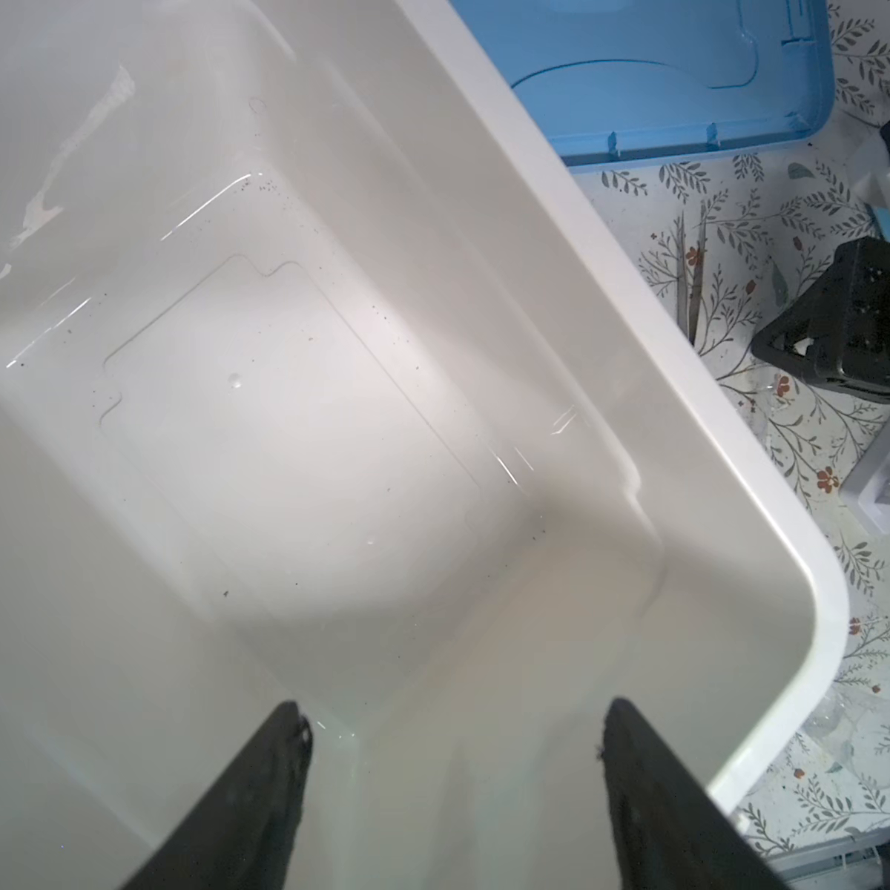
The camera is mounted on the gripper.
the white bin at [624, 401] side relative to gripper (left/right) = right
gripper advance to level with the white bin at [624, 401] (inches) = 3.9
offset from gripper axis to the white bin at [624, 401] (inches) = right 2.4 / up 0.9
